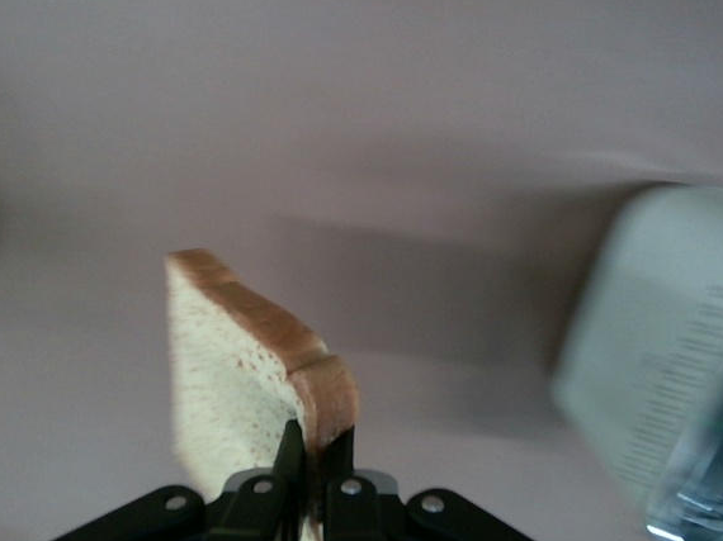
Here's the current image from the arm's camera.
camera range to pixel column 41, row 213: 39.7 centimetres
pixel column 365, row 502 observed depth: 11.1 centimetres
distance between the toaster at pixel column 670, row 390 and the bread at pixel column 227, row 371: 32.9 centimetres
